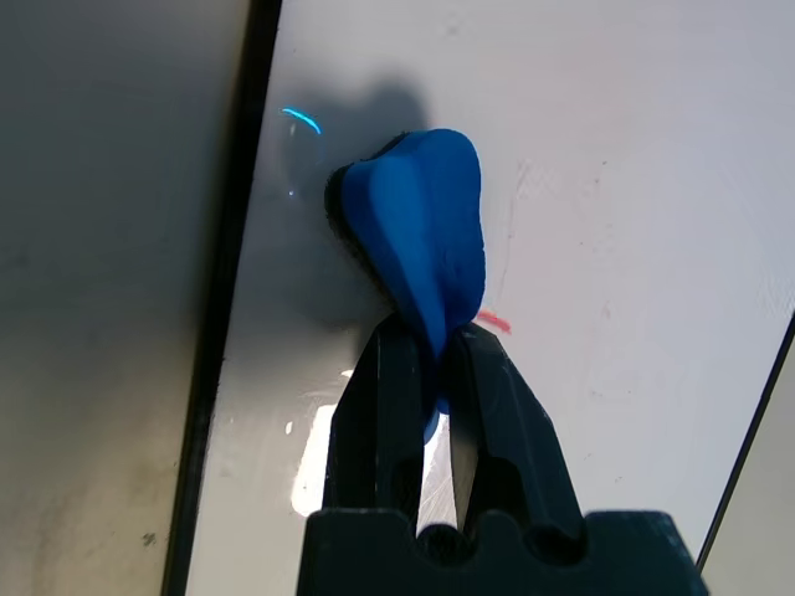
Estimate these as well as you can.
Does a 5.4 cm opening suffice to grasp the eraser across its width? True or false?
Answer: True
camera to the eraser distance pls
(in centimetres) No need to be exact.
Answer: 11 cm
